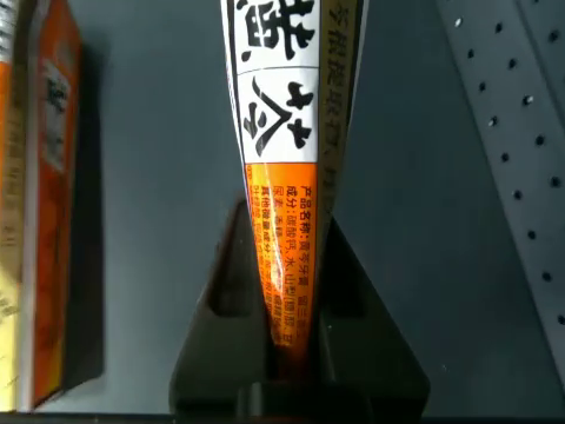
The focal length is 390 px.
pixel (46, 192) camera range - 16 centimetres
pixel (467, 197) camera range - 26 centimetres
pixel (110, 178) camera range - 21 centimetres
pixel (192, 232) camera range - 21 centimetres
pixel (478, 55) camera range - 27 centimetres
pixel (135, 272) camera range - 19 centimetres
